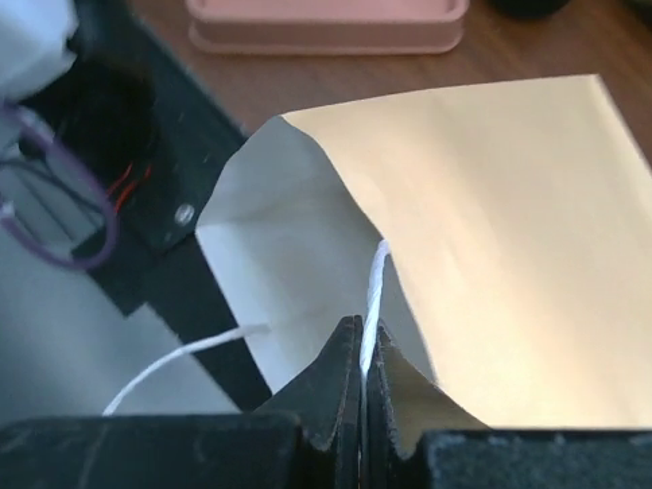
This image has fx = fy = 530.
1. What distance is the point at x=89, y=45 from the camera at? Use a full sentence.
The range from the camera to the point at x=89, y=45 is 0.289 m.
2. Camera-to-point at x=165, y=201 range? Use a full sentence.
Relative to the camera, the point at x=165, y=201 sits at a depth of 0.420 m.
3. Checking: how far is the point at x=135, y=306 from my camera right now? Use a full sentence.
The point at x=135, y=306 sits 0.404 m from the camera.
4. What depth does the camera see the point at x=462, y=57 at? Use a full sentence.
From where the picture was taken, the point at x=462, y=57 is about 0.468 m away.
5. Tell me how far into the scene the point at x=412, y=70 sits, measured from the camera. Use a full sentence.
In camera coordinates, the point at x=412, y=70 has a depth of 0.463 m.
